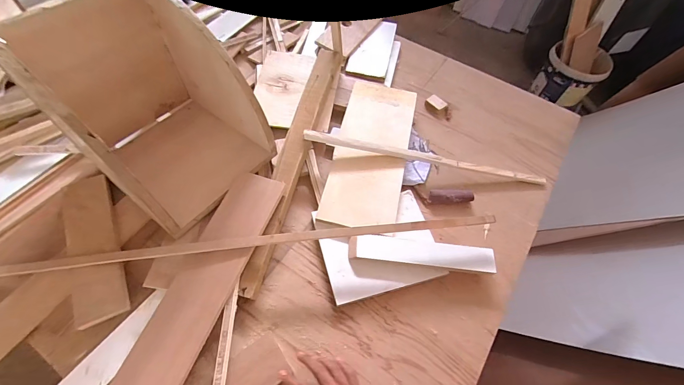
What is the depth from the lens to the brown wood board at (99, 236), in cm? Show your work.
Edge pixels: (88, 178), (102, 322)
Actual span across the view ≈ 28.8 cm
Span in pixels = √((102 - 88)² + (322 - 178)²) = 145 px
Focal length ≈ 330 px
Distance = focal length · actual span / span in pixels = 330 · 28.8 / 145 = 65.5 cm
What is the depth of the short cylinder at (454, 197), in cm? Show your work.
Edge pixels: (428, 196), (474, 196)
Actual span across the view ≈ 10.9 cm
Span in pixels = 474 - 428 = 46 px
Distance = focal length · actual span / span in pixels = 330 · 10.9 / 46 = 78.2 cm
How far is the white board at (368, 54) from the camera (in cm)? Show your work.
Edge pixels: (383, 21), (369, 77)
Actual span across the view ≈ 17.9 cm
Span in pixels = √((383 - 369)² + (77 - 21)²) = 58 px
Distance = focal length · actual span / span in pixels = 330 · 17.9 / 58 = 101.8 cm
